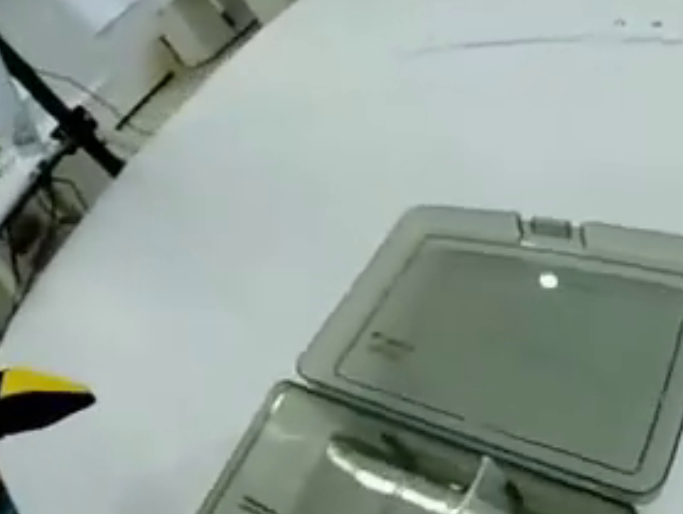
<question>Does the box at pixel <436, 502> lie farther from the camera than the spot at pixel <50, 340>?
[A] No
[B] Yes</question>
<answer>A</answer>
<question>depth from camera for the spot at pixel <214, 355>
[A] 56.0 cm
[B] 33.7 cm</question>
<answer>B</answer>
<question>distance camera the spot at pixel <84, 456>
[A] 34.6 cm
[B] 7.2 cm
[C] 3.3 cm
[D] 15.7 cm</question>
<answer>A</answer>
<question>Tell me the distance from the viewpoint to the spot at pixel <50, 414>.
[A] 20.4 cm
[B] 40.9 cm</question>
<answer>A</answer>
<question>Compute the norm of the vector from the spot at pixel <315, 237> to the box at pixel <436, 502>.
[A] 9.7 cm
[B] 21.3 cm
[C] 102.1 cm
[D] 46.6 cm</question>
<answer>B</answer>
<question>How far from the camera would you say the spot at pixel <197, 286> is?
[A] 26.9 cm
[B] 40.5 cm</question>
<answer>B</answer>
